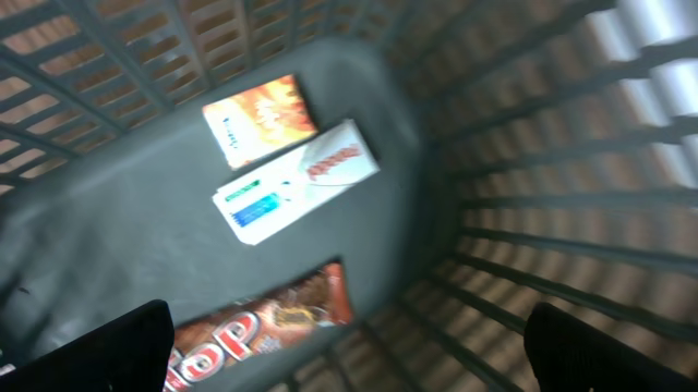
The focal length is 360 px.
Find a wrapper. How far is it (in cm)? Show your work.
Position in the image: (260, 326)
Edge pixels: (242, 303), (263, 353)
Span in the image = √((263 - 242)² + (353 - 303)²) = 54 px
Actual span ≈ 4.3 cm
Distance = focal length × actual span / span in the image = 360 × 4.3 / 54 = 28.7 cm
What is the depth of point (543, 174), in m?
0.235
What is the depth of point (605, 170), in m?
0.198
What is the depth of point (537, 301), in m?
0.220
